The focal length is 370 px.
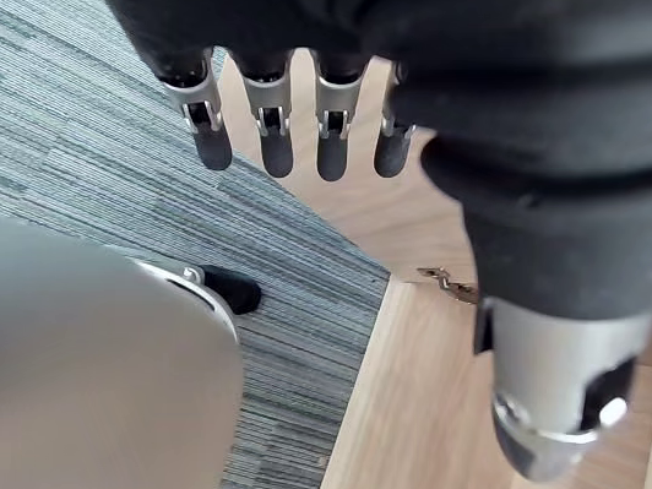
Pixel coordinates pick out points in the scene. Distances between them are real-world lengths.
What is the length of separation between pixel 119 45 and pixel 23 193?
260 millimetres

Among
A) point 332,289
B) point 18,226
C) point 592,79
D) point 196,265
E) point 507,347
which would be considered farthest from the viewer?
point 332,289

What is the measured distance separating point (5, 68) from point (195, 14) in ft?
2.10

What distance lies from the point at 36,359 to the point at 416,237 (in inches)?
17.69

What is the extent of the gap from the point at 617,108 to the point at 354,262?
66.4cm

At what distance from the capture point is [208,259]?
0.59 meters

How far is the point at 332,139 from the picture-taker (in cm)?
15.5

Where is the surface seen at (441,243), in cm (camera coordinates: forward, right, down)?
(46.6, 14.5, -0.2)

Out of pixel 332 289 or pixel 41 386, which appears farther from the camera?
pixel 332 289

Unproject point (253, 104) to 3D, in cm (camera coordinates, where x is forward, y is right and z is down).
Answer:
(14.3, -2.8, -5.4)

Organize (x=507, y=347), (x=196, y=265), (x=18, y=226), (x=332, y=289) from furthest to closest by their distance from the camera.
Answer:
1. (x=332, y=289)
2. (x=196, y=265)
3. (x=18, y=226)
4. (x=507, y=347)

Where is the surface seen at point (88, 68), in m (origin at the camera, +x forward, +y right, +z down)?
(0.543, -0.351, -0.262)

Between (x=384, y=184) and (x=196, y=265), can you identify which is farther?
(x=196, y=265)

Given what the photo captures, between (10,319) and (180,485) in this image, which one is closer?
(10,319)

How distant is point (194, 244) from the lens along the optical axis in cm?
58.4

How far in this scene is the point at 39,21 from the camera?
20.57 inches

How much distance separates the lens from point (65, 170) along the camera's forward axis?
523mm

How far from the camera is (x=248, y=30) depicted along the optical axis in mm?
65

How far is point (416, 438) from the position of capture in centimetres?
64.8

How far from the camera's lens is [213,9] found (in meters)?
0.06

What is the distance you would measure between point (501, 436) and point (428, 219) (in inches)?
14.85

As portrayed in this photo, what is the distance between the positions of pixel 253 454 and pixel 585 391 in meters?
0.65

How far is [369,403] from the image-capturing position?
626 millimetres
